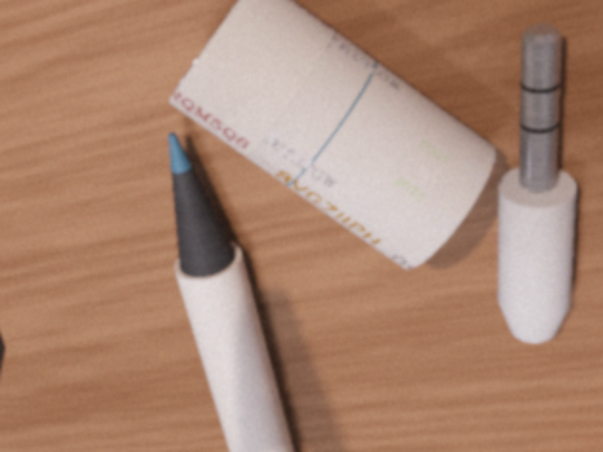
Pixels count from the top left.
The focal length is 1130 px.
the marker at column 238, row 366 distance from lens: 0.233m.
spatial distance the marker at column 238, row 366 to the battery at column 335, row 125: 0.073m.
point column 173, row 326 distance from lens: 0.250m.
